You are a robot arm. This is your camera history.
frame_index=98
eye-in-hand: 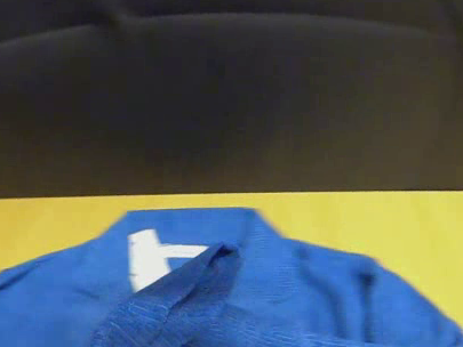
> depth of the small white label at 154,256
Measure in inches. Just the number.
13.4
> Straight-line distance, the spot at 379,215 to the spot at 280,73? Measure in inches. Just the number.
8.4
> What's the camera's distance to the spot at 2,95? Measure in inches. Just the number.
13.5
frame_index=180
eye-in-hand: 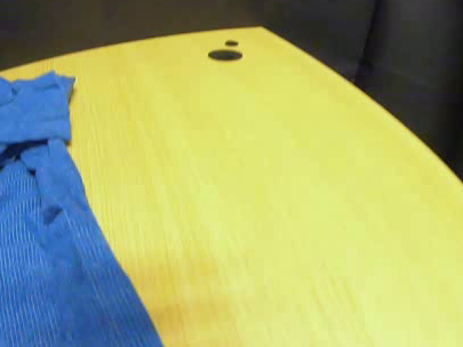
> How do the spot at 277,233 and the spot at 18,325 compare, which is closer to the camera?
spot at 18,325
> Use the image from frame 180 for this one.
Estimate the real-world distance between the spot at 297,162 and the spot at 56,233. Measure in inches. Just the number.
9.1
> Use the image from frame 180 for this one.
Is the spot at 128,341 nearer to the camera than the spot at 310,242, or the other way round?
spot at 128,341
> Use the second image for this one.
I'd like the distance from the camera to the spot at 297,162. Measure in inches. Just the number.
13.8
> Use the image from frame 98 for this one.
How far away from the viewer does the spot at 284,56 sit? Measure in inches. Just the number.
13.4
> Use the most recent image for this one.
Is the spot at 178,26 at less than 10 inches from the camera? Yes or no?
No
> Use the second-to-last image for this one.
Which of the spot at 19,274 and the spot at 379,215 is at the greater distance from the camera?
spot at 379,215
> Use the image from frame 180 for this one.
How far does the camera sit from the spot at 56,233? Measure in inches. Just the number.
10.1
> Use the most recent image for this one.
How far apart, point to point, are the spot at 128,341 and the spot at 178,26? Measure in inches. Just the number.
24.9
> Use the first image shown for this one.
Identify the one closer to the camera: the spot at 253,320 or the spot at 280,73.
spot at 253,320
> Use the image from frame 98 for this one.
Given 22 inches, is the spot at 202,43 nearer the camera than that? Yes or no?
Yes
